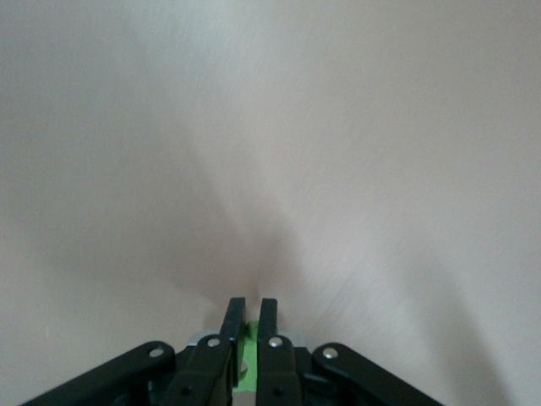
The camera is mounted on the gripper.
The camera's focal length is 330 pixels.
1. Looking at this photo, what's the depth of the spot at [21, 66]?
Maybe 16.2 cm.
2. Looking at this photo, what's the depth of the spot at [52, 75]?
Maybe 16.4 cm.
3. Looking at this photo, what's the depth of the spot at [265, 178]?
Maybe 17.5 cm.
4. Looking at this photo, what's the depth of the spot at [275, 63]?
Maybe 16.9 cm.
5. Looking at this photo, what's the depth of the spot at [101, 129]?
Maybe 16.8 cm.
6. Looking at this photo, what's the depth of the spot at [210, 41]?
Maybe 16.7 cm.
